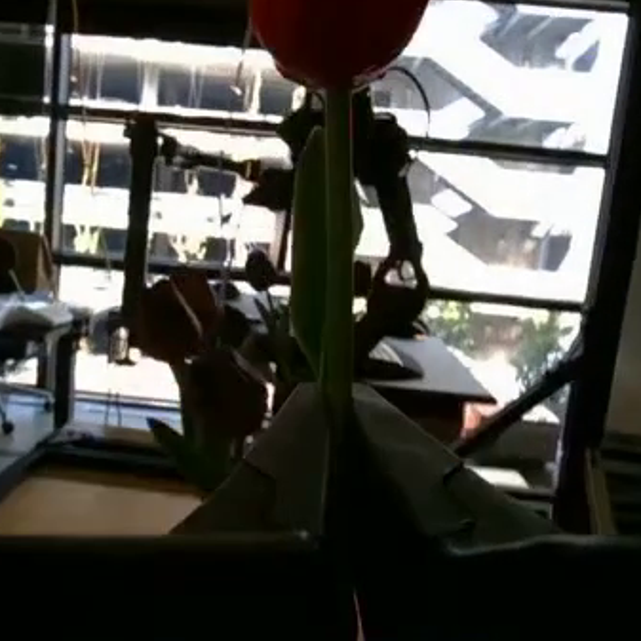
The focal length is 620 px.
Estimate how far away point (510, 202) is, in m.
3.523
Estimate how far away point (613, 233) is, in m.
0.765
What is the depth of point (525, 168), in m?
3.497
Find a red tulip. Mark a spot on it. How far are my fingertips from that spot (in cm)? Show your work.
Where the fingertips would meet: at (338, 412), depth ≈ 11.0 cm
Red tulip: at (337, 4), depth ≈ 9.1 cm
Forward = object depth - fingertip depth = 9.1 - 11.0 = -1.9 cm
Right of the fingertips ≈ -0.2 cm
Down from the fingertips ≈ -6.3 cm
Total distance = √(forward² + right² + down²) = √((-1.9)² + (-0.2)² + (-6.3)²) = 6.6 cm
